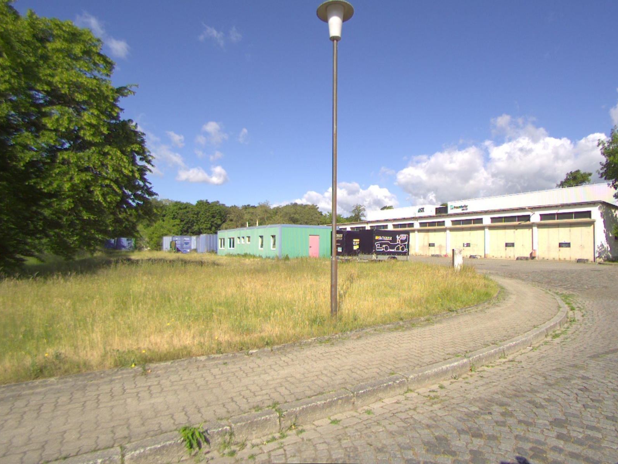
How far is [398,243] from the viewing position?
25476mm

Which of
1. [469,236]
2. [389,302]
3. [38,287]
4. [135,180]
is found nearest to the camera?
[389,302]

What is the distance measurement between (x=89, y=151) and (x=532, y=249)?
1674 inches

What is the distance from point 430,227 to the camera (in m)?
54.3

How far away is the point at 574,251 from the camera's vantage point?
37477 mm

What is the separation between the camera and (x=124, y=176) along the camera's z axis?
14008 millimetres

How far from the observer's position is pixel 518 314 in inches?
300

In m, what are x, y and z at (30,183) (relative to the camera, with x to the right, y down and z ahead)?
(-11.04, -1.84, 15.39)

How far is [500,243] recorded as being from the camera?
4460 cm

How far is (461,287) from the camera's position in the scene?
9.95 meters

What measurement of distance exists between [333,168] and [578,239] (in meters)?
40.5

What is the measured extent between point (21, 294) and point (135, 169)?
24.7ft

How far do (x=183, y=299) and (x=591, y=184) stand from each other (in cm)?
9427

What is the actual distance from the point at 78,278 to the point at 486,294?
10456mm

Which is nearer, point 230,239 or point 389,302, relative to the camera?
point 389,302

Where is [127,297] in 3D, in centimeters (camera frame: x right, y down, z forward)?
(-373, 129, 790)

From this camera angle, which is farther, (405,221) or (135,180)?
(405,221)

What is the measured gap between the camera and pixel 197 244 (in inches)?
1936

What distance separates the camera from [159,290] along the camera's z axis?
873 cm

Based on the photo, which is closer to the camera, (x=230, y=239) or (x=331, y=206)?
(x=331, y=206)

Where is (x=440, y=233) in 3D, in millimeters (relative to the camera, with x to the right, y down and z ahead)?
(18311, 189, 52675)

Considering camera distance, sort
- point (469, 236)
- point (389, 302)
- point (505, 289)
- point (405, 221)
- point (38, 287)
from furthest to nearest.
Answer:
point (405, 221) > point (469, 236) > point (505, 289) > point (38, 287) > point (389, 302)

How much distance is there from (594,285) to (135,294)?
50.9 feet
